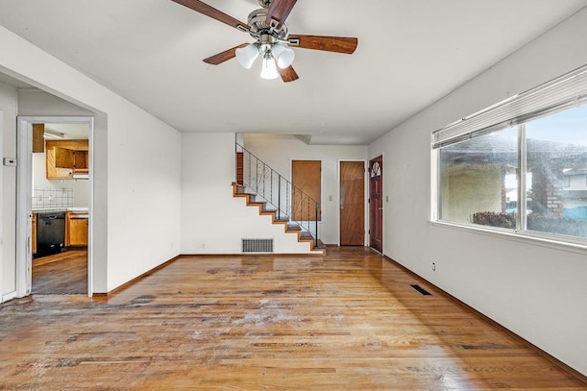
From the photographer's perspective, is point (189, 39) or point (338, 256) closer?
point (189, 39)

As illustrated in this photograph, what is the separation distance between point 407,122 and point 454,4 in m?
2.78

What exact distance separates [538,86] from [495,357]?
2.15m

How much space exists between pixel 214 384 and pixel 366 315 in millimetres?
1597

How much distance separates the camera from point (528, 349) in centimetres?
215

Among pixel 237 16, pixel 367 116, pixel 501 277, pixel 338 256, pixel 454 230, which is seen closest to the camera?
pixel 237 16

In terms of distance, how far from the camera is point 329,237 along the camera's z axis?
6.70 metres

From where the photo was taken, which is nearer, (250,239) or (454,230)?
(454,230)

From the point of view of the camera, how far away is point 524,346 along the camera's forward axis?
7.17 feet

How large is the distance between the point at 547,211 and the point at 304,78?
2490mm

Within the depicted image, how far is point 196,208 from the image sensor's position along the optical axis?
550 cm

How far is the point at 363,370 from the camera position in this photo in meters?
1.91

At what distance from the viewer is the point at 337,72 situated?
273 centimetres

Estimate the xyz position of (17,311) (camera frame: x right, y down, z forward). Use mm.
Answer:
(-2912, 1228, 2876)

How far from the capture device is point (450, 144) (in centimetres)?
331

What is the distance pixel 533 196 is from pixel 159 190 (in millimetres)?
4936

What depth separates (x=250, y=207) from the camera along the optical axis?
552 centimetres

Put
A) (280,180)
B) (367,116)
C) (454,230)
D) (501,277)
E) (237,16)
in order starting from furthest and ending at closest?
(280,180)
(367,116)
(454,230)
(501,277)
(237,16)

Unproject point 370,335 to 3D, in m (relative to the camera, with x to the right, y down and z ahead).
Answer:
(0.68, 1.24, 2.36)

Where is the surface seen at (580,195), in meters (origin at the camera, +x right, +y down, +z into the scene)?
(2.06, 0.00, 1.89)

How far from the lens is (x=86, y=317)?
2.75 m

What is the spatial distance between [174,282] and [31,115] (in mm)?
2702

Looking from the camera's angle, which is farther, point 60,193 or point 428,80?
point 60,193
